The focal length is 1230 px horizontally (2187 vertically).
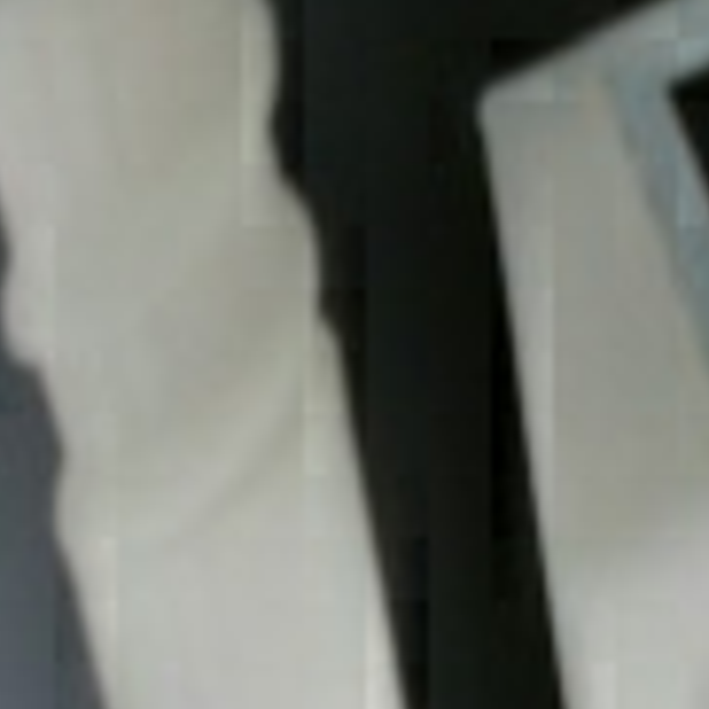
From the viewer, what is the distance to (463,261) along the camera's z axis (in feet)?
0.328

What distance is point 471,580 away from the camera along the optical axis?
0.349 feet

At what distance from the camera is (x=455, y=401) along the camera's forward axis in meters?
0.103

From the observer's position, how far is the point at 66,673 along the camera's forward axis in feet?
0.348

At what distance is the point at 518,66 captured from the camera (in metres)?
0.096

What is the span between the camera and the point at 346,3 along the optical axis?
0.094 metres

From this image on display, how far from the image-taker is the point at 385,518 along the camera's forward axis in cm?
10.5
